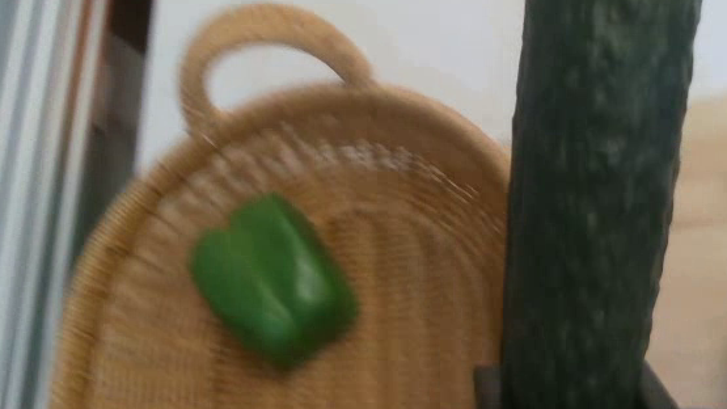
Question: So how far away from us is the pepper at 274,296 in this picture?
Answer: 39.4 centimetres

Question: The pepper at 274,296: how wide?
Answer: 6.5 centimetres

